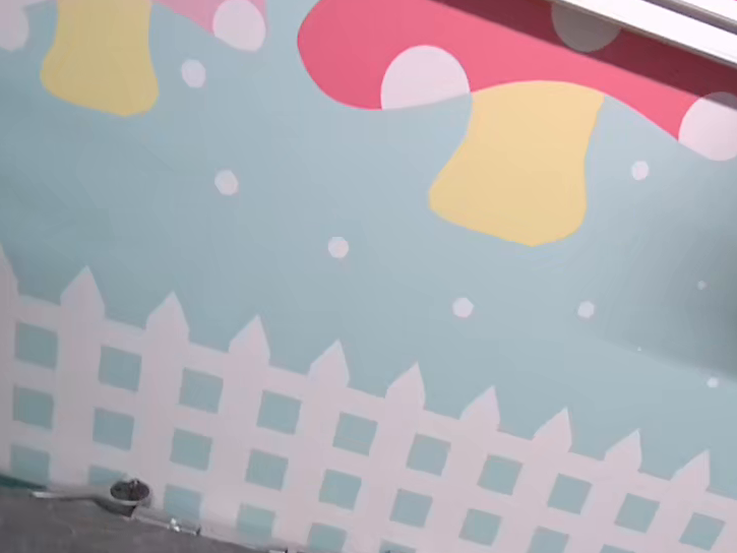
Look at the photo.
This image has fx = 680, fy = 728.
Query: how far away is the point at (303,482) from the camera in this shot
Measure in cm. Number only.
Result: 54.1
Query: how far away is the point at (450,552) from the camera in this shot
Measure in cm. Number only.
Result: 54.9
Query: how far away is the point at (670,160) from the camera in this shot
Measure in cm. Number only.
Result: 44.8
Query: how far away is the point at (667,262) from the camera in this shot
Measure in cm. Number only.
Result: 46.6
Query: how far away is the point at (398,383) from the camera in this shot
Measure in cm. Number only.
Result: 51.0
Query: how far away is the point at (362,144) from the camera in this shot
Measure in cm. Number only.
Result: 46.6
